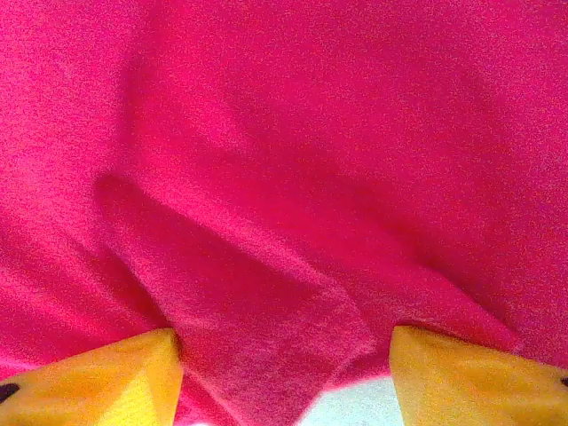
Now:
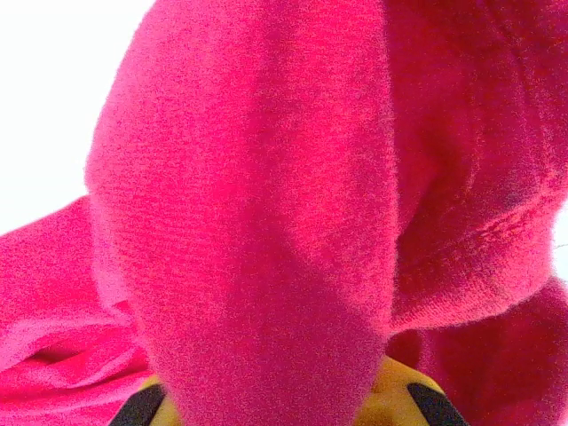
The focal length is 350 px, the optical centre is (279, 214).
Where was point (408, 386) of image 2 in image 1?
on the gripper
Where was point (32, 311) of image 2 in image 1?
out of view
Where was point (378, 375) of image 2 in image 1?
on the gripper
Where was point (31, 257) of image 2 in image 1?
out of view
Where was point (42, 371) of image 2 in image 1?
out of view
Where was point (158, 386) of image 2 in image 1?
on the gripper
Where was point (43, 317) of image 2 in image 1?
out of view
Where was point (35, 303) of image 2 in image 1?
out of view
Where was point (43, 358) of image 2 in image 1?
out of view
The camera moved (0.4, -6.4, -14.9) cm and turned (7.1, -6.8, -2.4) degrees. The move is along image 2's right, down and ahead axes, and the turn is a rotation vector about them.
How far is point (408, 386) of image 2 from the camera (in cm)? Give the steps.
Same point in image 1: it moves with the camera, so can't triangulate
Depth by eye ≈ 6.1 cm
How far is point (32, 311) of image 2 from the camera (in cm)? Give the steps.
Same point in image 1: out of view, so can't triangulate
Depth by eye ≈ 25.3 cm
